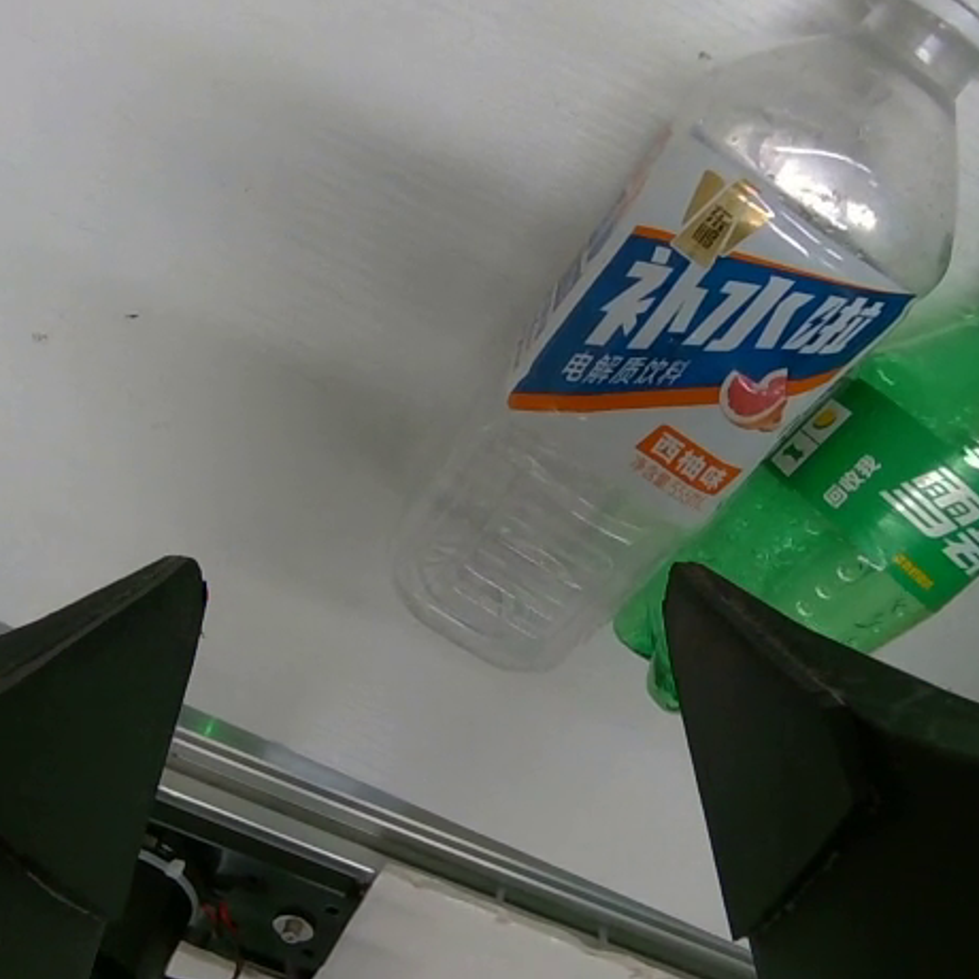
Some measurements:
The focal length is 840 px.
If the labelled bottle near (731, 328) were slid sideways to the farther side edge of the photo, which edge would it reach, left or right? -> Left.
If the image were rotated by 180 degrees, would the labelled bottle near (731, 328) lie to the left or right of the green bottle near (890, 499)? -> Right.
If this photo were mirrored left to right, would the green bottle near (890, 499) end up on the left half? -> Yes.
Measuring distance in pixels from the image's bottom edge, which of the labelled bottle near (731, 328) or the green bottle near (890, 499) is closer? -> The green bottle.
